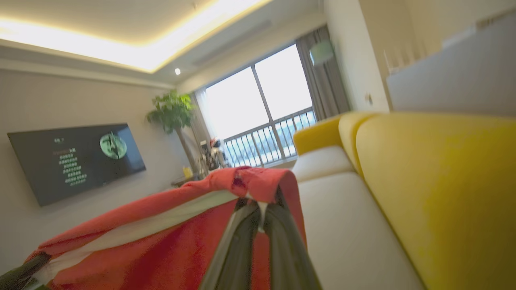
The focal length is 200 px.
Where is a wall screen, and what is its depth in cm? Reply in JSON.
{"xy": [73, 157], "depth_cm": 188.6}
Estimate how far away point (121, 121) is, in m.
2.529
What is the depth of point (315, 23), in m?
2.780
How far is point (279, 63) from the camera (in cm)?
313.3
